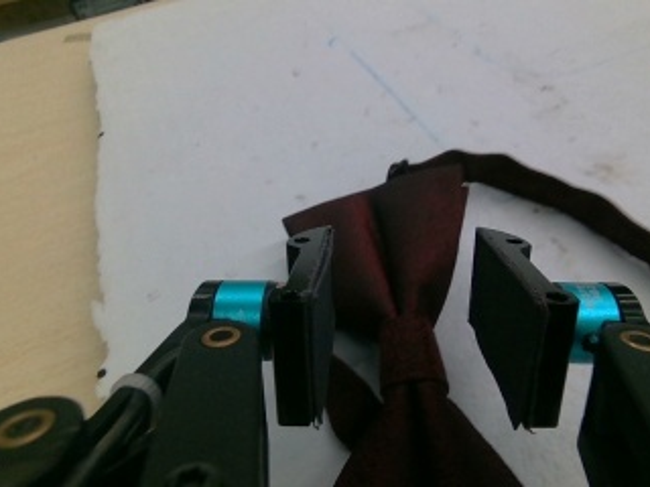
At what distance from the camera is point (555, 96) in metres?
0.184

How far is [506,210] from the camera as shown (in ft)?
0.493

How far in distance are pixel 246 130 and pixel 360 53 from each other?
0.078 meters

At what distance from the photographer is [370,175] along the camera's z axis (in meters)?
0.172

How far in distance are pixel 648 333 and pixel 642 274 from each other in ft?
0.269

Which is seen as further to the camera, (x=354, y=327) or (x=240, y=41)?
(x=240, y=41)

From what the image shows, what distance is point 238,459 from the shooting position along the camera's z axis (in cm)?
4.5

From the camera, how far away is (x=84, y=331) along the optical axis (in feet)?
0.536

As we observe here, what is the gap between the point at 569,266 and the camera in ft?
0.435

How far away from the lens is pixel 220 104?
8.63 inches

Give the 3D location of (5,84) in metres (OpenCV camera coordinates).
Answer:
(-0.204, -0.102, 0.299)

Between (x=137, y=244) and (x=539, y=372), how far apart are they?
5.69 inches

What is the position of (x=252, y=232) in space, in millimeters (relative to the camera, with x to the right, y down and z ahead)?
(-26, -4, 163)

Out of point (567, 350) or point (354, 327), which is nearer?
point (567, 350)

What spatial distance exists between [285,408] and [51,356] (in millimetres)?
122

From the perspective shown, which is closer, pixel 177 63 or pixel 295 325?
pixel 295 325

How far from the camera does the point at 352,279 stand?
11.4 cm
